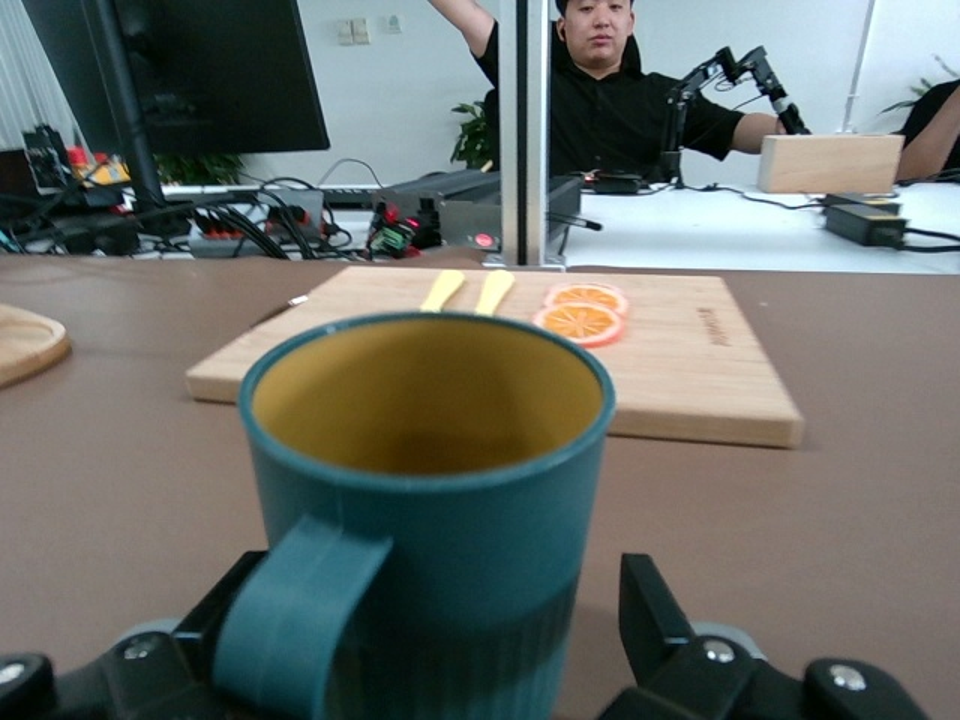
<question>Quick one: gripper-relative move to the cup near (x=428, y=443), all three components? Use millimeters. No need to be exact. Just the number. Positive means right and up and forward.</question>
<answer>-6, 39, 8</answer>
<question>how far to strafe and how far to raise or lower to aim at the cutting board near (x=695, y=375)
Use millimeters. No need to be exact. Just the number. Use signs: + is right and up.</question>
<answer>123, 44</answer>
